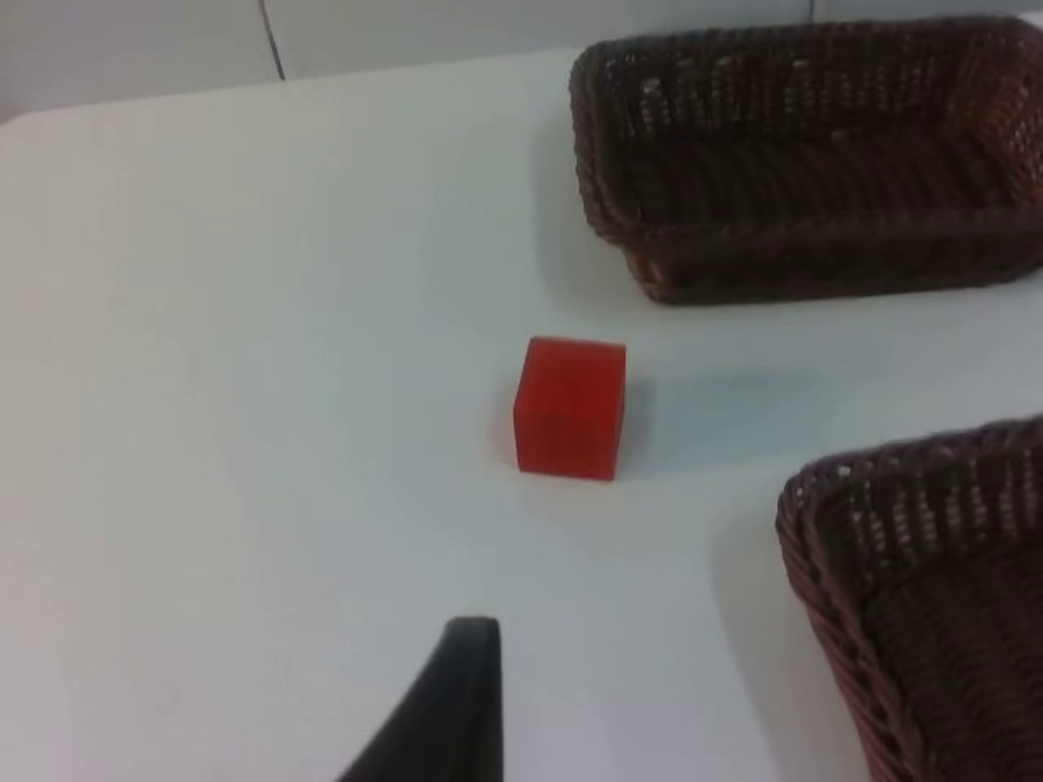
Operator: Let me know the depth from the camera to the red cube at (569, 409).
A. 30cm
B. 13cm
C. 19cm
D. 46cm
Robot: D
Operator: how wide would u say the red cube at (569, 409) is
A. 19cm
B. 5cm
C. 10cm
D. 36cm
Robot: B
